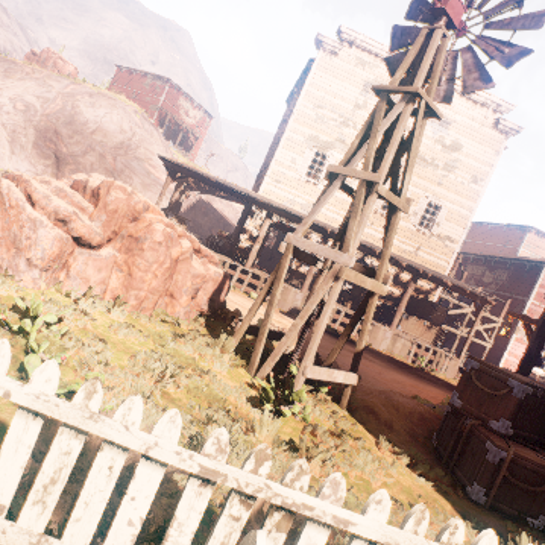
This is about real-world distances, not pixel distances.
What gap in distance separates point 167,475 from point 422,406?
25.1 feet

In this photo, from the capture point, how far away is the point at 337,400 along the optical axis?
359 inches

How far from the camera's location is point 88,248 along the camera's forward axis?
8.13 m

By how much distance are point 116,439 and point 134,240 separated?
6485 millimetres

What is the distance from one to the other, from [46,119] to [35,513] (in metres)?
33.9

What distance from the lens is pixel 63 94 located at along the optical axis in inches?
1310

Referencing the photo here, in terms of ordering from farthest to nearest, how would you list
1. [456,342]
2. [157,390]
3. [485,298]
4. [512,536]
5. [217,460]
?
[456,342] > [485,298] > [512,536] > [157,390] > [217,460]

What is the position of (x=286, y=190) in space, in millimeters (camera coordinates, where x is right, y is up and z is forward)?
(560, 3970, 23131)

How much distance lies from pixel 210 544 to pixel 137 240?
654 cm

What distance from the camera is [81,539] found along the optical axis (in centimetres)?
264

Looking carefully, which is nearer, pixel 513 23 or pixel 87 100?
pixel 513 23

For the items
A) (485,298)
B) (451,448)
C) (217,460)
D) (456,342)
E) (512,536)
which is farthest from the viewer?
(456,342)

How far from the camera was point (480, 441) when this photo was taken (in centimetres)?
743

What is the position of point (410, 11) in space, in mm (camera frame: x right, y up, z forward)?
(2699, 5205, 9673)

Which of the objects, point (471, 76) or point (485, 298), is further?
point (485, 298)

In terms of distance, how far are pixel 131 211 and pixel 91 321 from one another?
95.7 inches

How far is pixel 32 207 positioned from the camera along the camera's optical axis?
7.52 metres

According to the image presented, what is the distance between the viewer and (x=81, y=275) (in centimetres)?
796

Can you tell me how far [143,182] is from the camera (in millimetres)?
33899

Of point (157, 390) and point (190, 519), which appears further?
point (157, 390)

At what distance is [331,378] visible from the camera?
8.04 metres

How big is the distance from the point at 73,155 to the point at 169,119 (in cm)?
2394

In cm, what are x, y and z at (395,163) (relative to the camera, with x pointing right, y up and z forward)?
(216, 198, 881)
